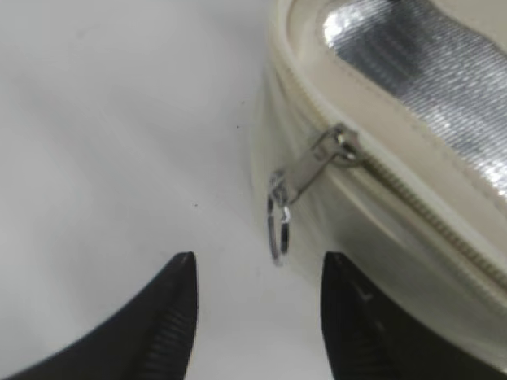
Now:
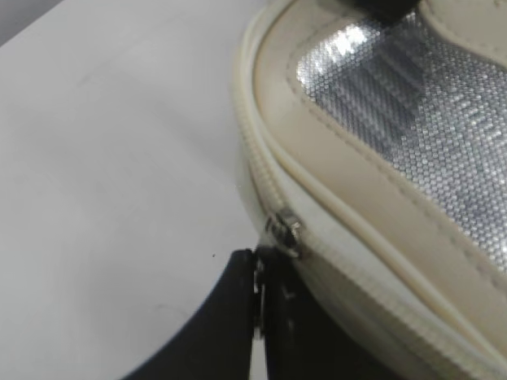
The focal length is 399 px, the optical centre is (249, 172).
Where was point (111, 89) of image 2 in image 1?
[112, 53]
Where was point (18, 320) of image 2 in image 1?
[11, 260]
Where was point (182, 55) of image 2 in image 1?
[183, 29]
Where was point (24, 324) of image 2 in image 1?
[17, 264]
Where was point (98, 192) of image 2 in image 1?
[96, 147]
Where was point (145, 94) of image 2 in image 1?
[145, 61]
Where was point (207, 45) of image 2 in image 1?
[208, 21]
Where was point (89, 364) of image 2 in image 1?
[82, 302]
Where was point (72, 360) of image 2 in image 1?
[66, 297]
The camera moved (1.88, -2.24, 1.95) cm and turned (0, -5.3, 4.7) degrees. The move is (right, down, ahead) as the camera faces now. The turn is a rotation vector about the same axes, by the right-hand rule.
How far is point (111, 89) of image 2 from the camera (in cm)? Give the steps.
In image 1: (112, 53)
Lens distortion: small
With the camera's turn undone = (112, 53) rotated by (0, 5.3, -4.7) degrees = (143, 66)
Shift in x = 143 - 111 = 32 px
Pixels from centre = 143 - 249 = -106 px
Depth = (focal length · move right - pixels from centre · move ahead) / shift = (399 · 1.88 - (-106) · 1.95) / 32 = (750.12 - (-206.7)) / 32 = 956.82 / 32 = 29.9 cm
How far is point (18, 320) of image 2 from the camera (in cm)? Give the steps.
In image 1: (11, 260)
Lens distortion: small
With the camera's turn undone = (11, 260) rotated by (0, 5.3, -4.7) degrees = (66, 273)
Shift in x = 66 - 18 = 48 px
Pixels from centre = 66 - 249 = -183 px
Depth = (focal length · move right - pixels from centre · move ahead) / shift = (399 · 1.88 - (-183) · 1.95) / 48 = (750.12 - (-356.85)) / 48 = 1106.97 / 48 = 23.1 cm
